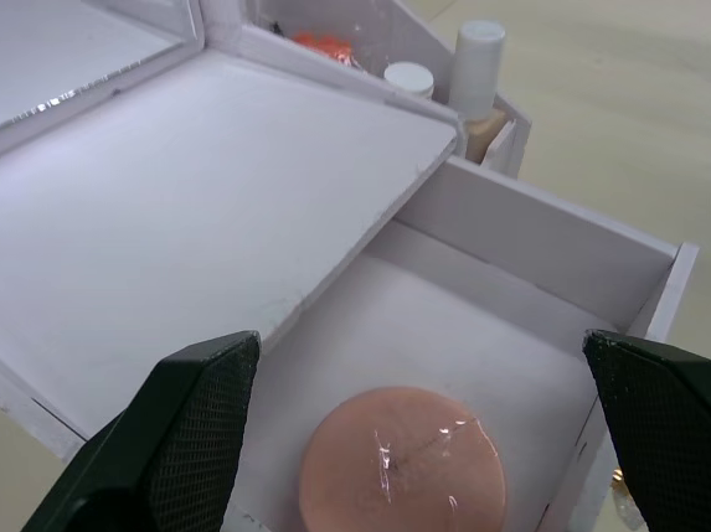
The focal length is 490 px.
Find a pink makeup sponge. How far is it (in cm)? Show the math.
Pixel: (403, 484)
Edges: (299, 491), (505, 491)
Apparent size = 505 - 299 = 206 px
True size ~ 5.1 cm
Distance from the camera = focal length * true size / apparent size = 490 * 5.1 / 206 = 12.1 cm
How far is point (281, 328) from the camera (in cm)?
11.6
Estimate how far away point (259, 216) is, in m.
0.142
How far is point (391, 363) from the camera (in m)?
0.159
